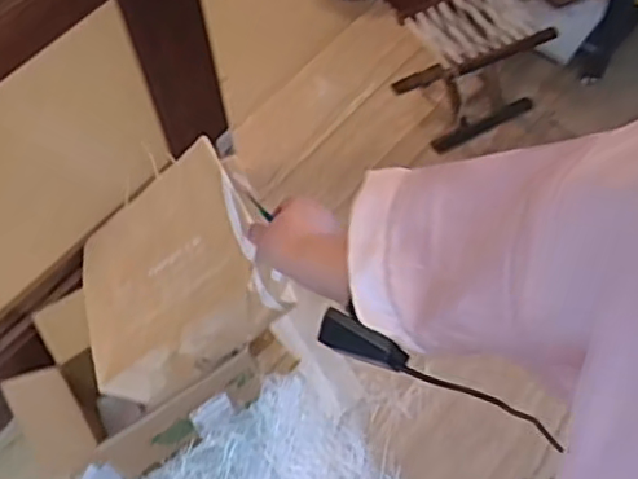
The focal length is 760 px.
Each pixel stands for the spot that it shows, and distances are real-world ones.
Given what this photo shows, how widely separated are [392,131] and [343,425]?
2.535 feet

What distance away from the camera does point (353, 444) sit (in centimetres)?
152.6

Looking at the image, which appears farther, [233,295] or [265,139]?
[265,139]

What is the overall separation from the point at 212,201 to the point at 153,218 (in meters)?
0.109

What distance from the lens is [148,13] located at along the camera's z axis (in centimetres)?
117.9

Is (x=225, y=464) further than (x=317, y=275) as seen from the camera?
Yes

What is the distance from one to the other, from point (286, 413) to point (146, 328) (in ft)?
2.188

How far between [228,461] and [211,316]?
681mm

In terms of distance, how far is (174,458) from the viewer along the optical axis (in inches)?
57.67

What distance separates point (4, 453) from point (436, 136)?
1.216 metres

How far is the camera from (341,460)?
4.921 feet

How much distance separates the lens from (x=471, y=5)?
5.559ft

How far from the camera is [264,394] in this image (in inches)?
60.59

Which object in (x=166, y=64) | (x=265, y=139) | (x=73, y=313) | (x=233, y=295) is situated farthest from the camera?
(x=265, y=139)

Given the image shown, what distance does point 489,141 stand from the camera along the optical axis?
6.097 ft

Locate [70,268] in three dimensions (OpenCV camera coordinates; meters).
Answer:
(-0.459, 0.053, 1.389)

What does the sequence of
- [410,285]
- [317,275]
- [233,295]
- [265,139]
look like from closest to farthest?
[410,285], [317,275], [233,295], [265,139]

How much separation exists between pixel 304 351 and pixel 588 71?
1.022 metres

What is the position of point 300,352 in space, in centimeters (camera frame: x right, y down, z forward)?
(-3.8, 23.4, 157.4)

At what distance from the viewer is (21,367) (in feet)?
4.614

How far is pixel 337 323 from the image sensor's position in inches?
23.74

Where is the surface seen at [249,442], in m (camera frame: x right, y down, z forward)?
(-0.136, 0.392, 1.480)

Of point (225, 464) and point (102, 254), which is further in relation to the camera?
point (225, 464)
